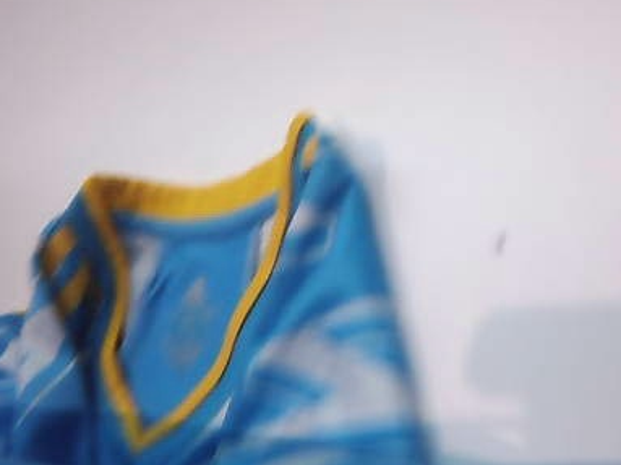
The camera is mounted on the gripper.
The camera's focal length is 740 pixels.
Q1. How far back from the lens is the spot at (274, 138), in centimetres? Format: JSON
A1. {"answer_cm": 33.5}

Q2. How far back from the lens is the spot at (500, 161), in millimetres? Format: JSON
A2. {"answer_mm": 247}

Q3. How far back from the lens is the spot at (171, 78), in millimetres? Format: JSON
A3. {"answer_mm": 414}

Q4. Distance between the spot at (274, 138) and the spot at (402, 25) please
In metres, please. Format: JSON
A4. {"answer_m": 0.075}

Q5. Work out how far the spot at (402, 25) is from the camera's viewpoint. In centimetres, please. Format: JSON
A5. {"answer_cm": 30.1}

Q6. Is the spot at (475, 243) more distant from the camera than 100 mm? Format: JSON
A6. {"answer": true}

